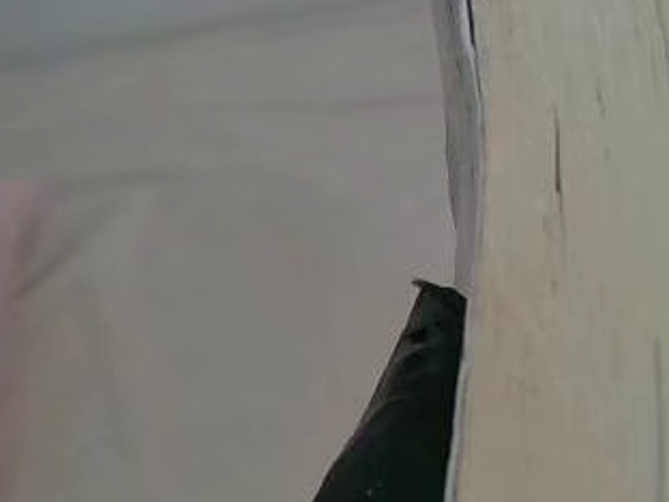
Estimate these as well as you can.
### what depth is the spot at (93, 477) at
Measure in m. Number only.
0.539

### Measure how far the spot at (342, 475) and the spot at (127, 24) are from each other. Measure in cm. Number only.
86.8

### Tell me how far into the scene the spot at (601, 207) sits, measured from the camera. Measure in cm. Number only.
7.1

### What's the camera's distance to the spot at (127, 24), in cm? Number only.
88.4

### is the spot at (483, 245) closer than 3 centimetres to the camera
no

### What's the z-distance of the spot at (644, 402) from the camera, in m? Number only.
0.062

